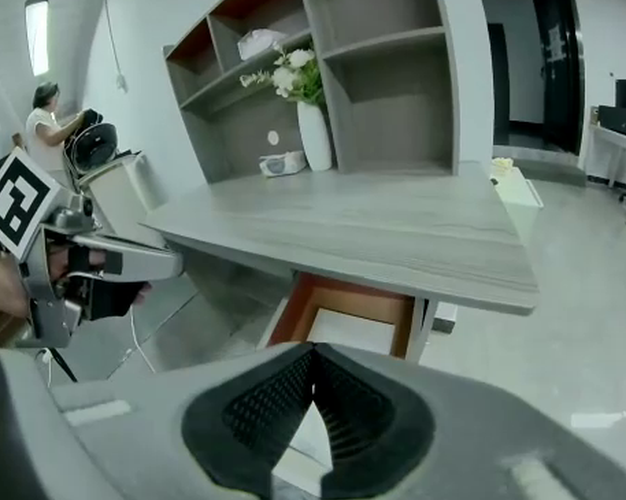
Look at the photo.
I need to know: is the spot at pixel 310,211 nearer the camera than the spot at pixel 412,280 is? (Y/N)
Answer:
N
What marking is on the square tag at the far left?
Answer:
A black and white blocky code
Which is nearer to us in this shot, the spot at pixel 240,173 or the spot at pixel 299,59?
Answer:
spot at pixel 299,59
What's the distance from my viewpoint to the spot at pixel 192,317? Give it in centimeters. Leave out the unit.
Answer:
87.6
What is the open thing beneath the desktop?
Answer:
It is a drawer.
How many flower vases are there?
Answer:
One
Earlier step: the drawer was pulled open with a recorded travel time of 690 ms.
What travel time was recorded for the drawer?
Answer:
The recorded travel time was 690 ms.
Checking: how far is the drawer at 302,304 from my camera right now? Give it in centimeters. Leave out the unit.
Answer:
33.2
